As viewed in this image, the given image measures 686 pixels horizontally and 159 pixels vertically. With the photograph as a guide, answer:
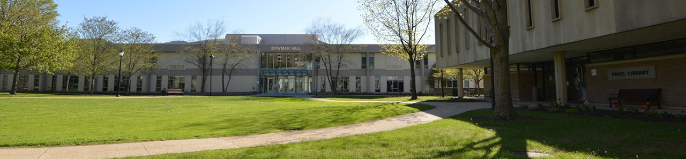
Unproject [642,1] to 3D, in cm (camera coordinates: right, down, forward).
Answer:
(869, -226, 913)

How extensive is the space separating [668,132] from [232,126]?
398 inches

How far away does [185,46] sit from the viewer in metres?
42.4

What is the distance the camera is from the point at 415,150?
16.8 feet

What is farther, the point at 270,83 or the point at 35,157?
the point at 270,83

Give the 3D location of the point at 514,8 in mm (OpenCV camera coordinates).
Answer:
(8592, -3539, 15742)

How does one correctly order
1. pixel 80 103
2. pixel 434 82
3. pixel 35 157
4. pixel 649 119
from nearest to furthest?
pixel 35 157 < pixel 649 119 < pixel 80 103 < pixel 434 82

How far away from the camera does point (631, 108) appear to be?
12.1 m

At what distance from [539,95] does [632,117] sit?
13.0 metres

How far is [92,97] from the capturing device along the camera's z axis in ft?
87.8

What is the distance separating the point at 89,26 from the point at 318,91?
92.5ft

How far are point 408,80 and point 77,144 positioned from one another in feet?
135

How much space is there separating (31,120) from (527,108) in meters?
18.3

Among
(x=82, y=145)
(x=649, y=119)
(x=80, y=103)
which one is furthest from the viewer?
(x=80, y=103)

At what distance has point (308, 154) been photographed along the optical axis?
489 centimetres

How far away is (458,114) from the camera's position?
11.8 metres

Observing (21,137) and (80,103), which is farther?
(80,103)

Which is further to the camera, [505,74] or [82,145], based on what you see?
[505,74]

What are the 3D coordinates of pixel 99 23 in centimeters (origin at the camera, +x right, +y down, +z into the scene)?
(-2882, -661, 3731)

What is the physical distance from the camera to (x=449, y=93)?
3809cm

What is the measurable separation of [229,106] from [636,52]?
65.1 ft

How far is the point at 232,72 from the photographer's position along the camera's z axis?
43.4 metres

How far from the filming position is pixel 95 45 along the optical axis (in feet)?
120
